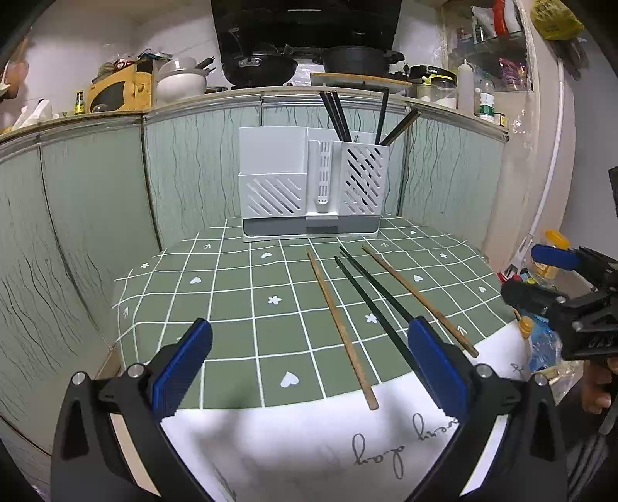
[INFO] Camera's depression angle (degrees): 29
